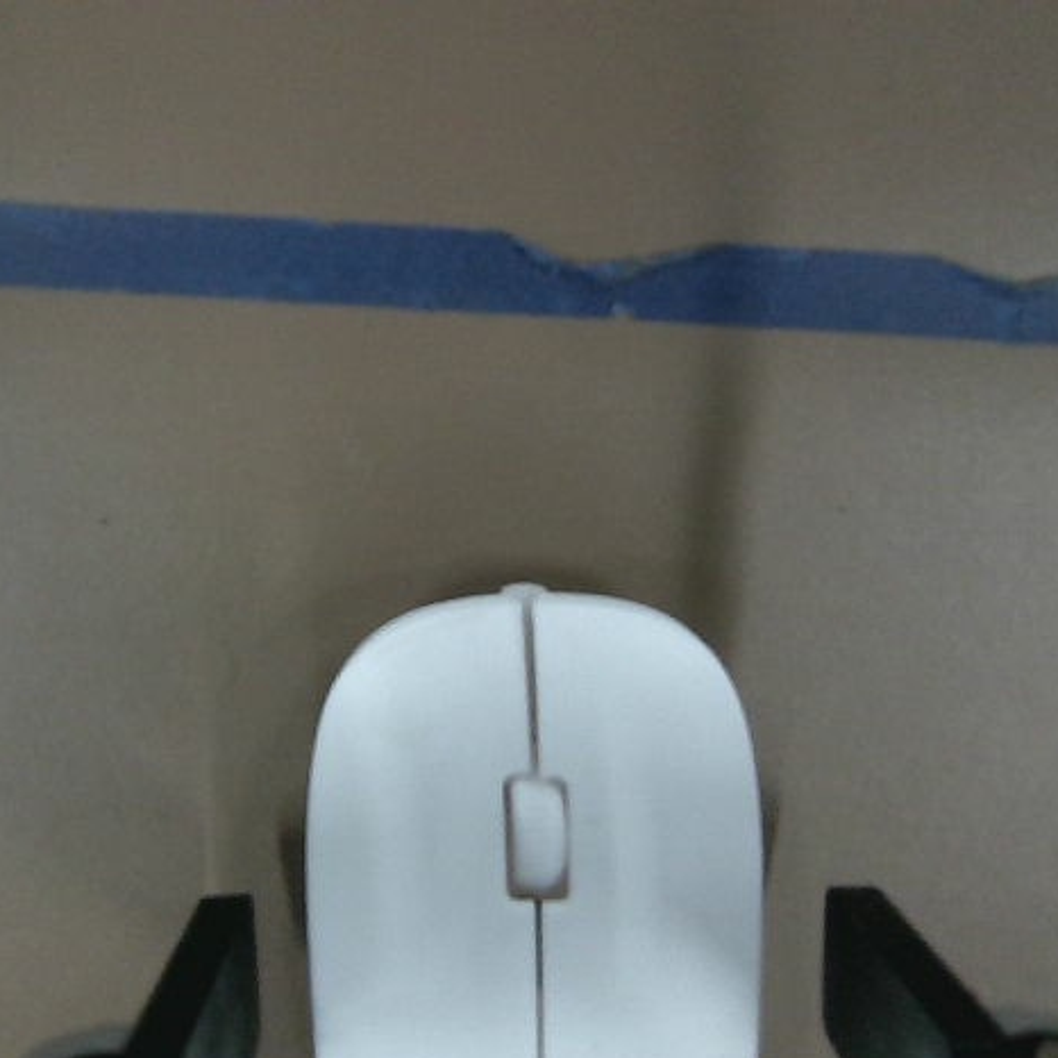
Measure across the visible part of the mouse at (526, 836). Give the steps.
True size ~ 5.6 cm
Endpoints: (307, 836), (761, 836)
Apparent size = 761 - 307 = 454 px
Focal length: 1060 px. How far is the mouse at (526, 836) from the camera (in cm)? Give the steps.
Depth = focal length * true size / apparent size = 1060 * 5.6 / 454 = 13.1 cm
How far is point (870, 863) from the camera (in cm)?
15.5
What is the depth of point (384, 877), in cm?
12.8
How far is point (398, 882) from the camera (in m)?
0.13
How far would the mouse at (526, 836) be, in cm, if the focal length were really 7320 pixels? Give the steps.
Depth = focal length * true size / apparent size = 7320 * 5.6 / 454 = 90.3 cm
